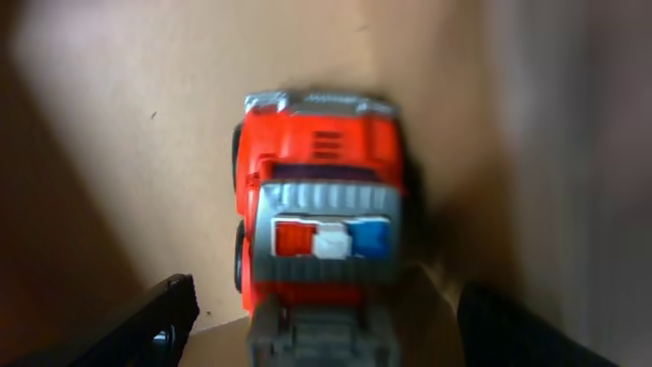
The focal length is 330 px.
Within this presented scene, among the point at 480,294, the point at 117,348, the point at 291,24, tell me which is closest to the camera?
the point at 117,348

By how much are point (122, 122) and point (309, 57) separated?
0.08 metres

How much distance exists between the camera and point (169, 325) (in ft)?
0.27

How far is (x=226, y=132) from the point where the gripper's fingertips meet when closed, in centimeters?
8.3

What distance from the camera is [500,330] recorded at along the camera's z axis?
0.07m

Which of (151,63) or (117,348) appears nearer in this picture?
(117,348)

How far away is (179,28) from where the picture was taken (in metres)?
0.13

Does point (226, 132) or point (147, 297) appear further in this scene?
point (226, 132)

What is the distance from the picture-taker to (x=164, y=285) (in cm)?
8.2

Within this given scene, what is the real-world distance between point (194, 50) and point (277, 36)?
0.111 feet

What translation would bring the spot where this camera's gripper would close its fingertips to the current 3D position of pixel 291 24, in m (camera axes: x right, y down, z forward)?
(-0.012, -0.098, 0.037)

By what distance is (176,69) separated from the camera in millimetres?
133

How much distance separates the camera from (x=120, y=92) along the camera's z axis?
135 millimetres

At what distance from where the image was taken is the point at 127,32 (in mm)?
128

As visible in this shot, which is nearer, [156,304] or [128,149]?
[156,304]

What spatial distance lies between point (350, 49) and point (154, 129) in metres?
0.09

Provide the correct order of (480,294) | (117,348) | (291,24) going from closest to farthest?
1. (117,348)
2. (480,294)
3. (291,24)

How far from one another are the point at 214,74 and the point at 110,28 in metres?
0.04

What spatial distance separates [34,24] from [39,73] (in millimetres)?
18

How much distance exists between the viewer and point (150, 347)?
7.8 cm

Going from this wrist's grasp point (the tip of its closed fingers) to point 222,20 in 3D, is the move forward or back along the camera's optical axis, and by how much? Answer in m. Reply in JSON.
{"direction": "forward", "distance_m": 0.034}

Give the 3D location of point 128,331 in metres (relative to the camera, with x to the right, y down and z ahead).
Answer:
(-0.039, 0.030, 0.066)

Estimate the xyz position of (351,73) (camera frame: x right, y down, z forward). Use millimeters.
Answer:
(12, -45, 138)

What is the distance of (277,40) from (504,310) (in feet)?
0.39

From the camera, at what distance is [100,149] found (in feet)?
0.46

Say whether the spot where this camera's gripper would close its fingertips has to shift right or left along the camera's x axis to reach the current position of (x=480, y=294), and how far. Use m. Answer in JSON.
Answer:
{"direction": "right", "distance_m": 0.040}

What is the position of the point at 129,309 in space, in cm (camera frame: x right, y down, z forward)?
(-4.1, 2.7, 7.0)
